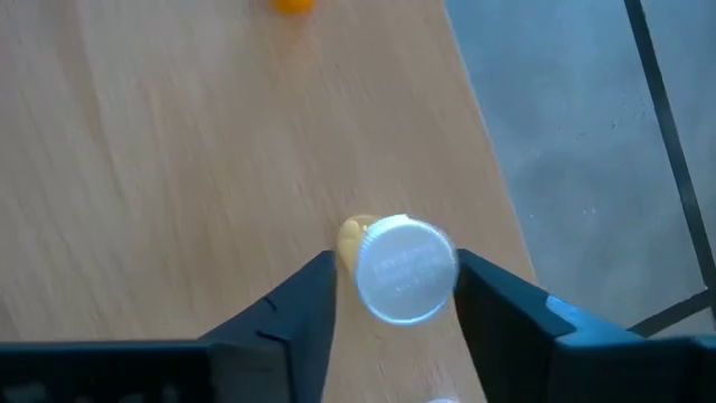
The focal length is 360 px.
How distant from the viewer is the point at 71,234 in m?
0.128

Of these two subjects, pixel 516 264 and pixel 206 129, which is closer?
pixel 206 129

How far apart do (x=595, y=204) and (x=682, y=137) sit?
1.557 feet

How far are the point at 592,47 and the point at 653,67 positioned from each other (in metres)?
0.279

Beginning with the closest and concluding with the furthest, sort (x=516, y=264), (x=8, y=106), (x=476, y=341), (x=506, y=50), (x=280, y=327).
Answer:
(x=280, y=327), (x=476, y=341), (x=8, y=106), (x=516, y=264), (x=506, y=50)

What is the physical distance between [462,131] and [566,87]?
53.95 inches

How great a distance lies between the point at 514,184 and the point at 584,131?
344mm

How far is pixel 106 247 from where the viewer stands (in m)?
0.131

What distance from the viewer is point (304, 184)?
0.144 metres

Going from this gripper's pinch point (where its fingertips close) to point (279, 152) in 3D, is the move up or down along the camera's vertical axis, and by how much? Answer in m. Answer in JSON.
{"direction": "up", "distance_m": 0.038}

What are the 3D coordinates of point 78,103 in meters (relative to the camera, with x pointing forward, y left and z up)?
(0.127, 0.102, 0.035)

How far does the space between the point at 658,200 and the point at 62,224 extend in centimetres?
176.0

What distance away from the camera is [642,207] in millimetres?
1366

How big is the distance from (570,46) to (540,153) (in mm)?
404

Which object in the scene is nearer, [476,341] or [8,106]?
[476,341]

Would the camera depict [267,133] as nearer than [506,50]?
Yes

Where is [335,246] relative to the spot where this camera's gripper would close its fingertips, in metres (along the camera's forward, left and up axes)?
(0.038, 0.023, 0.000)

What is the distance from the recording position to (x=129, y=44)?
0.129 m

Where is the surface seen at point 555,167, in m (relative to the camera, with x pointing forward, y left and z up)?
(1.285, -0.678, 0.123)

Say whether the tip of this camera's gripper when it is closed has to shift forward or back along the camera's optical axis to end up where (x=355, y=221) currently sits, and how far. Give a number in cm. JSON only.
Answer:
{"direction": "forward", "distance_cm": 3.7}

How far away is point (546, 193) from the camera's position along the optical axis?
4.201ft

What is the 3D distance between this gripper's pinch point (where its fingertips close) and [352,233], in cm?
3.4

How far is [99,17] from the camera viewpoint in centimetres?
12.7

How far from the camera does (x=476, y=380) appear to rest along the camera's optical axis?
0.529 ft

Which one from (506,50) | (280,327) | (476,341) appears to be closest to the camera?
(280,327)

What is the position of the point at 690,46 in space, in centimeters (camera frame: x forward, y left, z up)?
(138.8, -125.8, 60.1)

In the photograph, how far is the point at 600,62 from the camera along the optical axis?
1311mm
